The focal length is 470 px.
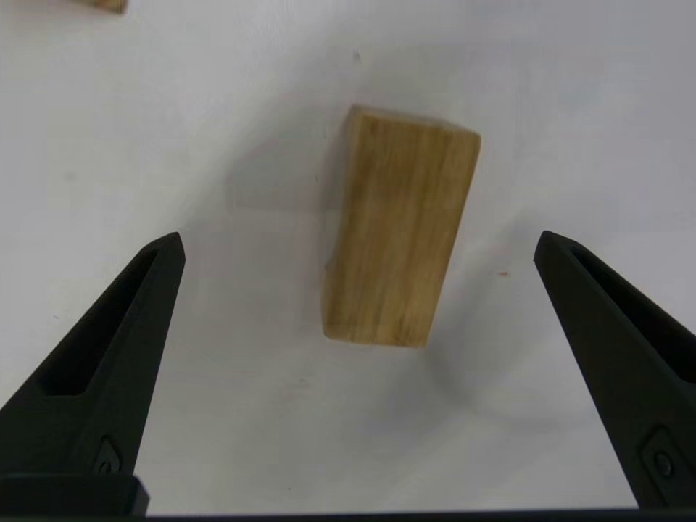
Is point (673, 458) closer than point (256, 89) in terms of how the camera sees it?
Yes

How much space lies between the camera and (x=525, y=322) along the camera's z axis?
17.0 cm

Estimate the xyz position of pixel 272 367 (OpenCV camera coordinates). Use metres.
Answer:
(-0.028, 0.039, 0.170)

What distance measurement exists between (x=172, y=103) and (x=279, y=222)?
4.7 centimetres

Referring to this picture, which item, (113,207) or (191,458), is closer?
(113,207)

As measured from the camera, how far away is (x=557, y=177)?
14.9 cm

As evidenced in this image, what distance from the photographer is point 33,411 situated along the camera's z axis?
0.224 ft

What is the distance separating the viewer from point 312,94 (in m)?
0.134

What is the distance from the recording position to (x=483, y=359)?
6.88 inches

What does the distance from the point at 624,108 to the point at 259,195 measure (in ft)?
0.371

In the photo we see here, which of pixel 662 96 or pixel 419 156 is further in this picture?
pixel 662 96

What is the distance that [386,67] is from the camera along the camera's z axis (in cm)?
13.3

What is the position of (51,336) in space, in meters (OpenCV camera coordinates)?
(-0.104, 0.027, 0.159)

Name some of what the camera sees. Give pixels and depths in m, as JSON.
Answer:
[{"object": "arched block", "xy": [399, 233], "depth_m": 0.121}]

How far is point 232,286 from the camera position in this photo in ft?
0.512

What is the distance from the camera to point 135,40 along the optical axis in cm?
12.6

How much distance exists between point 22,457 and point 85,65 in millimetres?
108
